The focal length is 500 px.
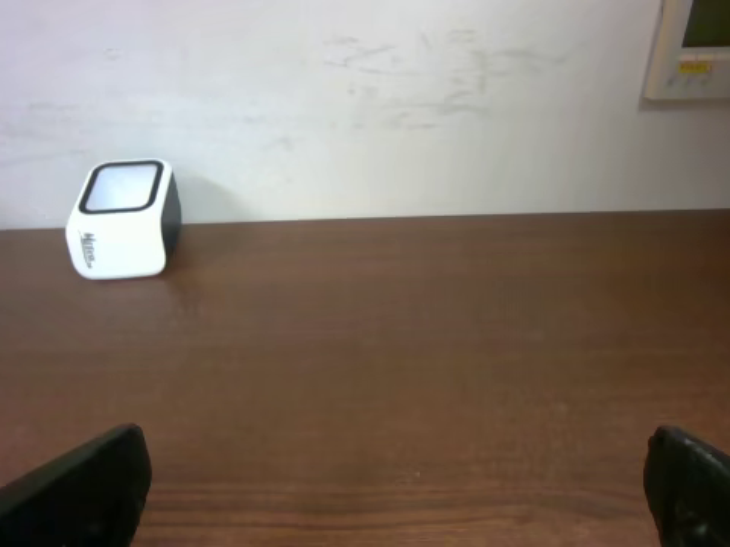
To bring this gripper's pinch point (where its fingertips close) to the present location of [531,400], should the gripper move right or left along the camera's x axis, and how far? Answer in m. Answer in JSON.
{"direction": "right", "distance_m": 0.112}

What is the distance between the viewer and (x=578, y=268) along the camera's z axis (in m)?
0.50

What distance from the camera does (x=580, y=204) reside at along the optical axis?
0.62 metres

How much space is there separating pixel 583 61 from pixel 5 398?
2.057 ft

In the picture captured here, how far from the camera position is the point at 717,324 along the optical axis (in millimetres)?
405

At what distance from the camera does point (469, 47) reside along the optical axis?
0.53 metres

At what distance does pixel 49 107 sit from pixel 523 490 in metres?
0.62

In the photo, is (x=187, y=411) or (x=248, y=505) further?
(x=187, y=411)

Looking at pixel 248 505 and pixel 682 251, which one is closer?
pixel 248 505

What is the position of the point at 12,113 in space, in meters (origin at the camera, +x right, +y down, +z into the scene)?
(-0.396, -0.181, 0.572)

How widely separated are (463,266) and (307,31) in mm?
300

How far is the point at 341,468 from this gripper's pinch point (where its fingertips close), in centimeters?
22.0

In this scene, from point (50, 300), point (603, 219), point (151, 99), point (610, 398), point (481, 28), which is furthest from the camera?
point (603, 219)

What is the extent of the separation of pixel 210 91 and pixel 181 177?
11.1cm

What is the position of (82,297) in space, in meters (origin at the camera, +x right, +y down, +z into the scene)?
(-0.271, 0.023, 0.489)

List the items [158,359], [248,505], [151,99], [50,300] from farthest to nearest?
[151,99], [50,300], [158,359], [248,505]

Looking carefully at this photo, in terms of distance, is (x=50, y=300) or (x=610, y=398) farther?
(x=50, y=300)

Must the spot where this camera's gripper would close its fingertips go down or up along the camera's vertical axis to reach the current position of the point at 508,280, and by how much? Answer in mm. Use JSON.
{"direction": "up", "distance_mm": 28}

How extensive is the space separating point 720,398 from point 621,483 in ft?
0.39

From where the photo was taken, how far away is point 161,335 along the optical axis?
42.7 centimetres

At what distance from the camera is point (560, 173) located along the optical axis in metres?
0.60

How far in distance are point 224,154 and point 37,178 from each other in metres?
0.23

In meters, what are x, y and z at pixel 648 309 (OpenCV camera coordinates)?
(0.256, 0.032, 0.430)

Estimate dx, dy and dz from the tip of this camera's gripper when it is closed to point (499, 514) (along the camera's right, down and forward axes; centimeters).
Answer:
(6.9, 9.7, 17.0)

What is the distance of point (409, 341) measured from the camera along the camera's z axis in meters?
0.40

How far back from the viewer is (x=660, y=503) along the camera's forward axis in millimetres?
86

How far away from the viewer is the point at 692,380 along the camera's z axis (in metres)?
0.35
